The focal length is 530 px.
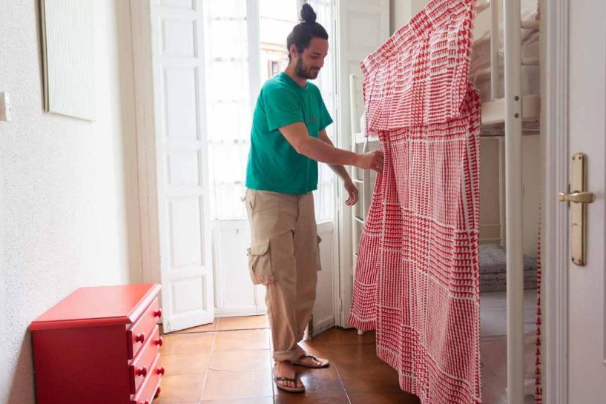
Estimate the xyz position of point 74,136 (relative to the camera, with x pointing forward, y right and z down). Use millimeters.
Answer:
(2357, -1022, -293)

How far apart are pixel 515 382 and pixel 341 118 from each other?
2048mm

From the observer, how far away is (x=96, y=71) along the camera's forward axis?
8.99ft

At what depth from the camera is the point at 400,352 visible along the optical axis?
2.20 meters

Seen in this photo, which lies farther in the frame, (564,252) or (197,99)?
(197,99)

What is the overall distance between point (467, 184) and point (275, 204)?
1.10m

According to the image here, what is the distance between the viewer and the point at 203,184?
348cm

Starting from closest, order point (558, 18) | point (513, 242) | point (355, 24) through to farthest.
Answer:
point (558, 18) < point (513, 242) < point (355, 24)

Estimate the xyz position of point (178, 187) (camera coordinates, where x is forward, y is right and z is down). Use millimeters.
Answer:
(3384, -800, -96)

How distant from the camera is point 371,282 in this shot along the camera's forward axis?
2.52 meters

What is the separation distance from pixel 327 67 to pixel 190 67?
0.89m

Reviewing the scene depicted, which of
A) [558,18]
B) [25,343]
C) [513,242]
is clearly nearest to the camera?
[558,18]

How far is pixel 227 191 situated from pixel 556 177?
272cm

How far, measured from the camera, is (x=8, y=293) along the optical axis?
5.63 ft

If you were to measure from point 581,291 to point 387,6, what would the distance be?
2537 millimetres

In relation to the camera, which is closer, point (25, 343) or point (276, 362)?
point (25, 343)

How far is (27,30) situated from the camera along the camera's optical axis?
1.90 m

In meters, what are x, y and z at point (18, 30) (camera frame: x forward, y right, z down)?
(1.83, -0.99, -0.60)

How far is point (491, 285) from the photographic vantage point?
2.45m

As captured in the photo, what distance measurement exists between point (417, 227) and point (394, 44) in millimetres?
741

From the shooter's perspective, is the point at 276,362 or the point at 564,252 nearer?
the point at 564,252

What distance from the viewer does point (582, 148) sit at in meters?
1.11

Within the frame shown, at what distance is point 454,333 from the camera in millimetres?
1658
